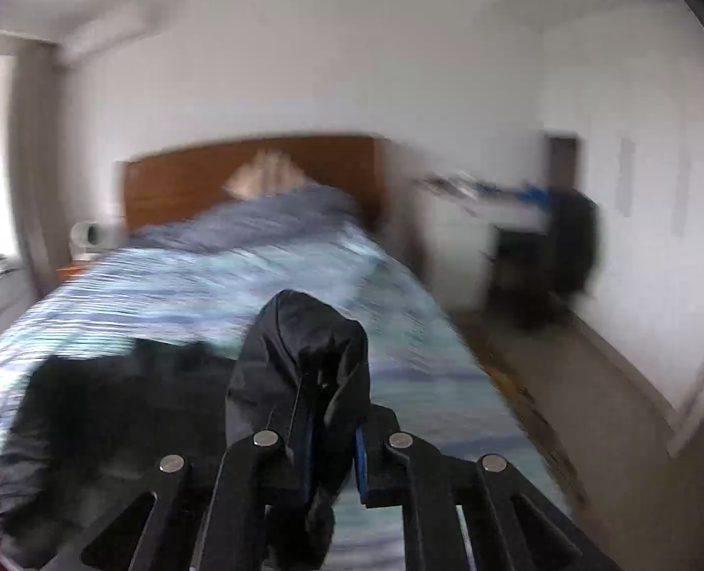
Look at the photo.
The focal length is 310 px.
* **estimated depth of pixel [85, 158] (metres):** 1.51
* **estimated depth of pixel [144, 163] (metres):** 1.58
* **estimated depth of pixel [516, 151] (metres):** 1.98
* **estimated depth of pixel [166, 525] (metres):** 0.04
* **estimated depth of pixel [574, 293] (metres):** 1.69
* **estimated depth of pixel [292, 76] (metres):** 1.59
